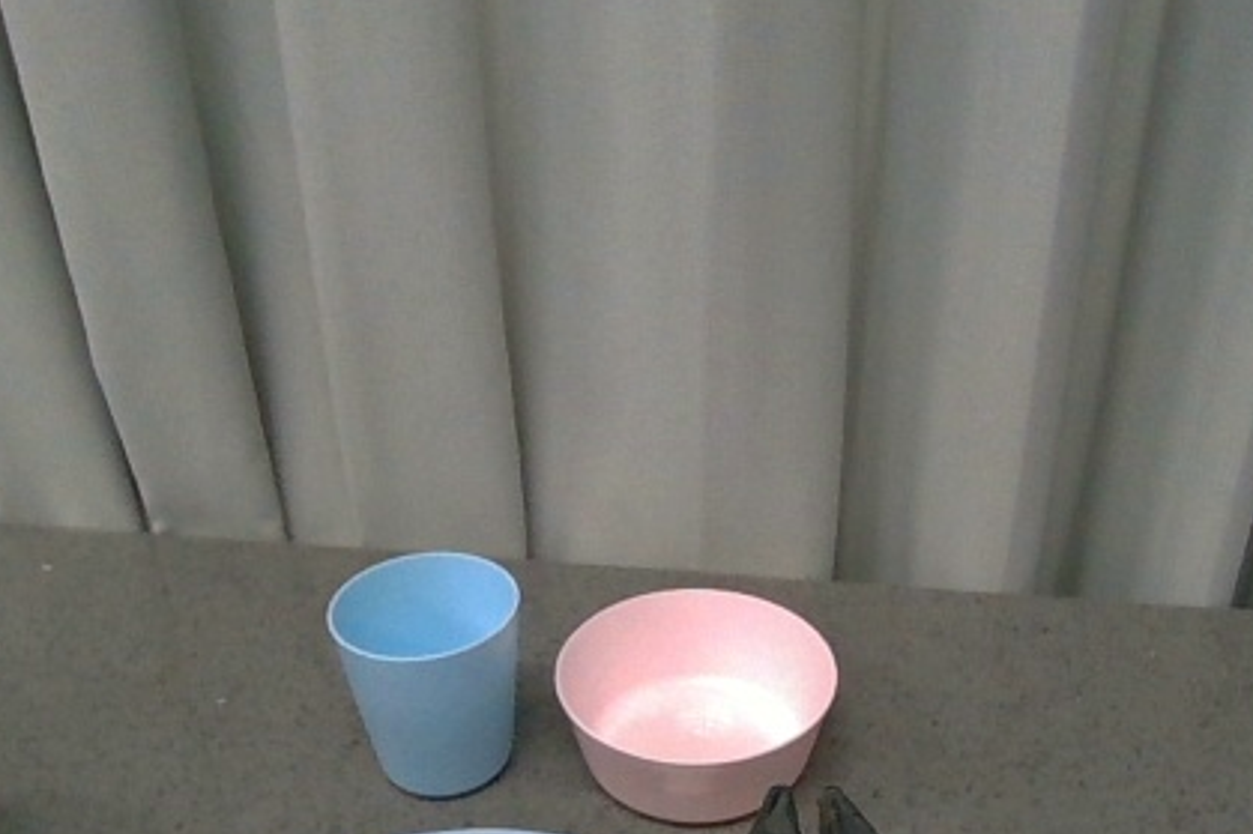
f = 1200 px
Would a 41 millimetres slot accommodate the cup located at 420,623 widthwise? -> Nope.
